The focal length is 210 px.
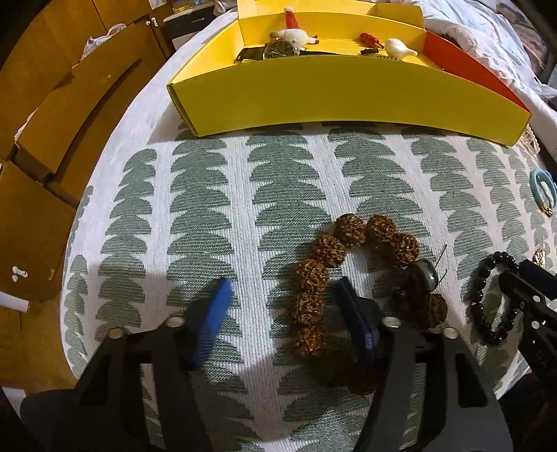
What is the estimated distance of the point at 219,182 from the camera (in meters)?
0.14

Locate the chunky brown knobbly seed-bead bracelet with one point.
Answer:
(315, 278)

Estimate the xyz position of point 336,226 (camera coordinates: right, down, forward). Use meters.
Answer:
(0.032, 0.000, 0.119)

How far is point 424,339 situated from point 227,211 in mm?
130

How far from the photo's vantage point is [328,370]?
0.297 ft

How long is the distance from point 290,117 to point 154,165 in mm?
118

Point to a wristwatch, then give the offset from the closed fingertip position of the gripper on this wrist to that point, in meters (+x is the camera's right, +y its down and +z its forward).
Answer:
[280, 50], offset (0.001, -0.220, 0.039)

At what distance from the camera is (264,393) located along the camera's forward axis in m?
0.09

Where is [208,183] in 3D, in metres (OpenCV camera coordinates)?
(-0.050, -0.030, 0.144)

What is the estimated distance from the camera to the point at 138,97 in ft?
0.79

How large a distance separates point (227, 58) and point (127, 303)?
0.899ft

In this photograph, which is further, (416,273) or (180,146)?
(180,146)

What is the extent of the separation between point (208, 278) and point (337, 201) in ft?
0.31

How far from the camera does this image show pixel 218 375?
90mm

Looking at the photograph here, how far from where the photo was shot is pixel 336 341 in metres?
0.10

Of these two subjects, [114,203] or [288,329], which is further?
[114,203]

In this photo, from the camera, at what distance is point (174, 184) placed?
146 mm

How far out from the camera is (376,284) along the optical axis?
0.362ft

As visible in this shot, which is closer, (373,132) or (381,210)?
(381,210)
